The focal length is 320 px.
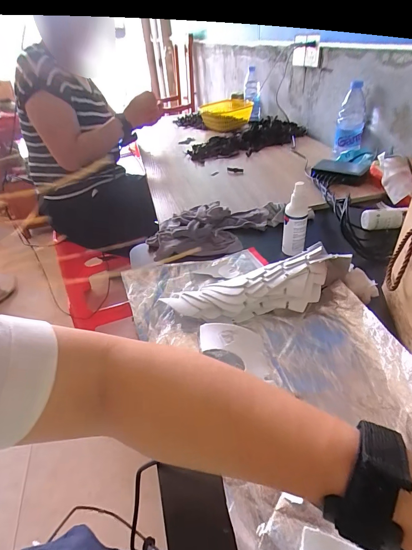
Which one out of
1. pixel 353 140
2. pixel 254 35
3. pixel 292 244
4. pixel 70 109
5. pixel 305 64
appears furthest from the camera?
pixel 254 35

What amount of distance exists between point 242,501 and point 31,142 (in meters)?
1.09

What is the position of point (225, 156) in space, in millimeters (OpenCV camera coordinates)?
(62, -384, 1050)

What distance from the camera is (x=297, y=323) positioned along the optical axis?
0.46 metres

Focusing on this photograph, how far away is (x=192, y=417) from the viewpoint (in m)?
0.20

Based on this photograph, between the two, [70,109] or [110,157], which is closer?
[70,109]

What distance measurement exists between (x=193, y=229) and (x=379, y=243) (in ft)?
1.14

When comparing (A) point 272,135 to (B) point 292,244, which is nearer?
(B) point 292,244

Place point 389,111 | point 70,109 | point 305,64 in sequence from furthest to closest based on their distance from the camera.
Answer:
point 305,64 > point 70,109 > point 389,111

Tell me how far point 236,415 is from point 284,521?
0.543 feet

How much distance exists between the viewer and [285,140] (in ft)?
3.69

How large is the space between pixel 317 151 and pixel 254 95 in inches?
22.56

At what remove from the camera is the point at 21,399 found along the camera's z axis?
7.01 inches

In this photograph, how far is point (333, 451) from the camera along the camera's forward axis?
172 millimetres

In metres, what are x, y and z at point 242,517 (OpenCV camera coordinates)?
(0.032, 0.210, 0.279)

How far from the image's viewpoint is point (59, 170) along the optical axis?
105.5 cm

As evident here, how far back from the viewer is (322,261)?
0.47 metres

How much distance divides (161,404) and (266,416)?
0.07 meters

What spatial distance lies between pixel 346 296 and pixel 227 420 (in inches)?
13.78

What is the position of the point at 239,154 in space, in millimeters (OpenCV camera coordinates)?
(108, -394, 1057)

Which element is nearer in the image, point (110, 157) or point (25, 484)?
point (25, 484)

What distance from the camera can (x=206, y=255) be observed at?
24.02 inches

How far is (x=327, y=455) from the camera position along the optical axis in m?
0.17
